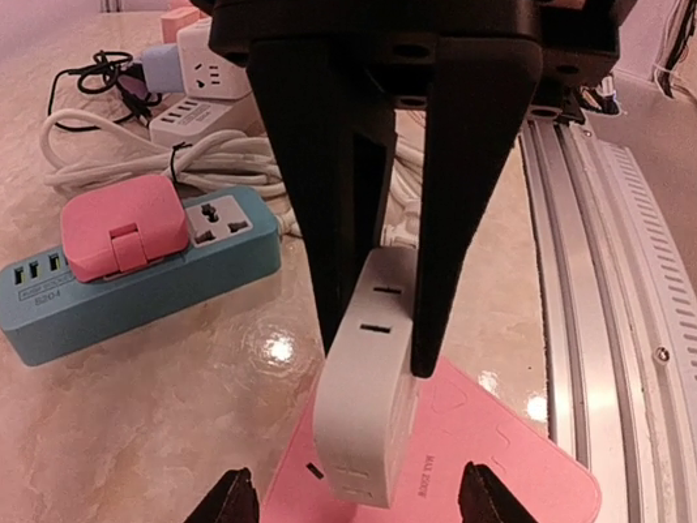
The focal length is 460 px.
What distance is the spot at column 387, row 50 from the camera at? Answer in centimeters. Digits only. 8.9
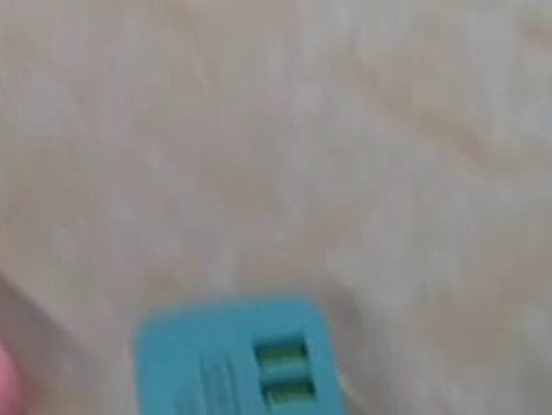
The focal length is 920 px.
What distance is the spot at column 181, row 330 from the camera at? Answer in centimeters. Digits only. 22.4
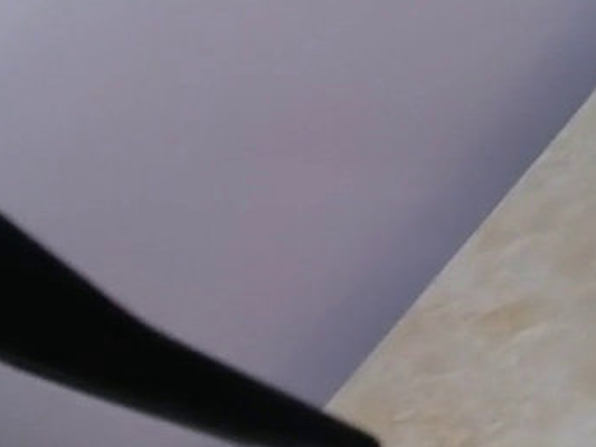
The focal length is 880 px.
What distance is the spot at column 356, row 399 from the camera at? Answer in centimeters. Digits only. 58.6
